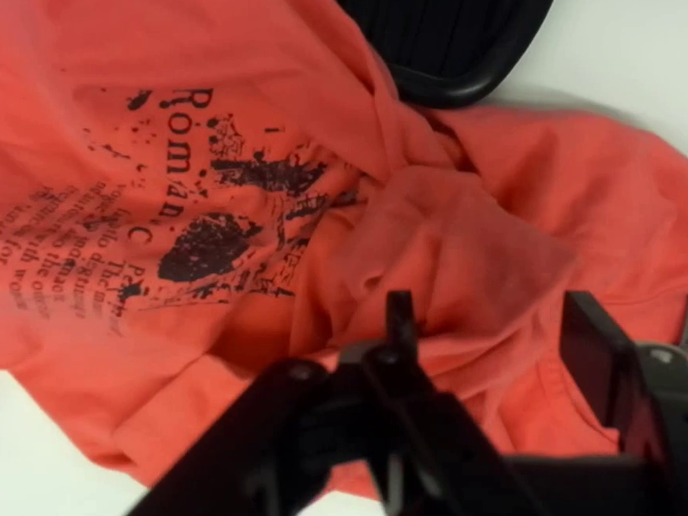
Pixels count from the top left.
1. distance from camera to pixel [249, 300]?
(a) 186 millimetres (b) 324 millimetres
b
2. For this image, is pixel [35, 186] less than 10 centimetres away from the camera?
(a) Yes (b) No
b
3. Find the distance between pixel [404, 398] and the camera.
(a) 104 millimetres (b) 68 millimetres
a
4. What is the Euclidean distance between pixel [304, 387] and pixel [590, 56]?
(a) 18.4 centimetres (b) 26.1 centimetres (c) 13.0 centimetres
b
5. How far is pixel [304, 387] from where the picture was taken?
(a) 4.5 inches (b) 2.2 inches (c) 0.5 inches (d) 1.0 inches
a
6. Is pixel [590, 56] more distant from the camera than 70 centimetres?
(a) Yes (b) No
b
